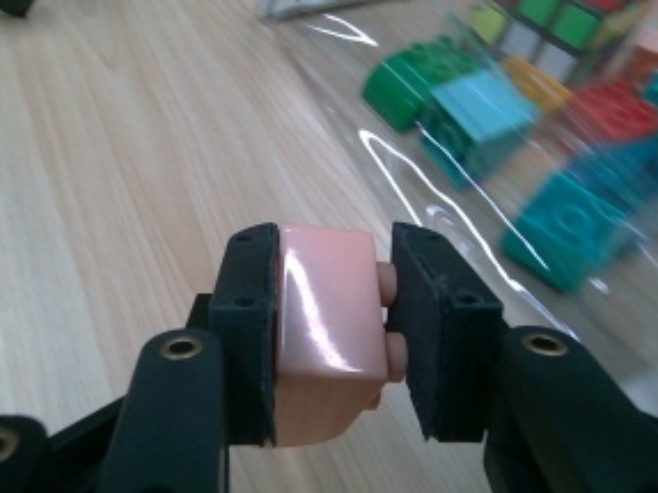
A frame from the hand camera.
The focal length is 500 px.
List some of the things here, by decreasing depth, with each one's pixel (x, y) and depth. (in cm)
1. green toy block: [489, 19], 23.1 cm
2. teal toy block: [397, 88], 22.4 cm
3. yellow toy block: [549, 95], 22.3 cm
4. teal toy block: [471, 124], 18.8 cm
5. blue toy block: [565, 235], 18.2 cm

